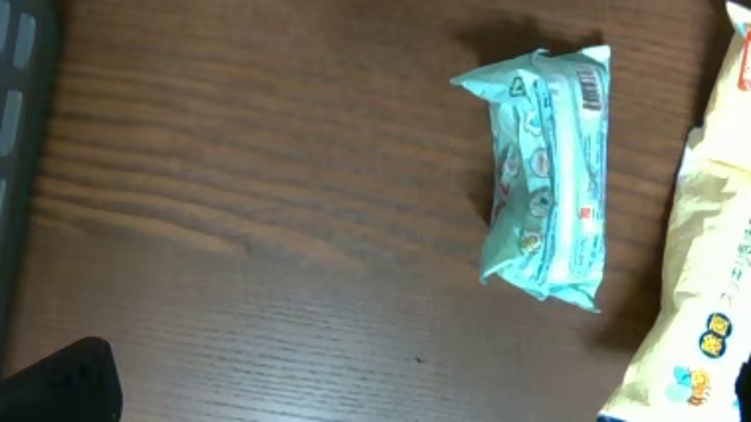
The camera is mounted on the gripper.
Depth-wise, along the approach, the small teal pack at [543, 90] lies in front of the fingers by 193 mm.
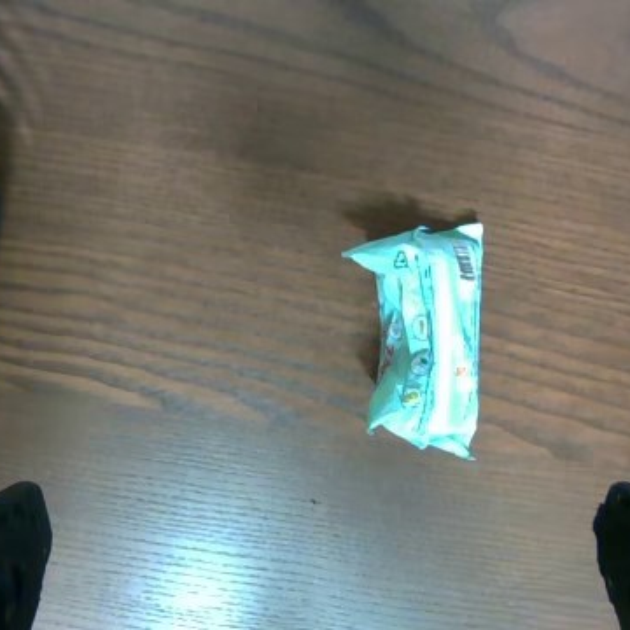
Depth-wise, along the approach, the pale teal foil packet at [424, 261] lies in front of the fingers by 196 mm.
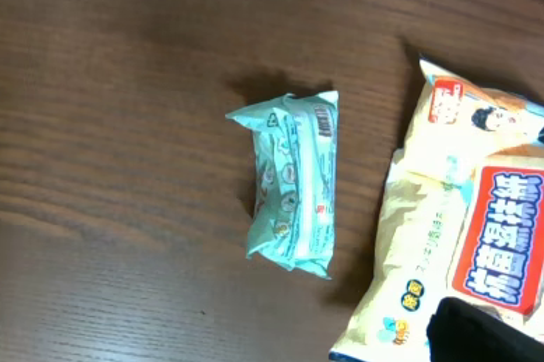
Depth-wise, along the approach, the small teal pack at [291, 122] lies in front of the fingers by 193 mm.
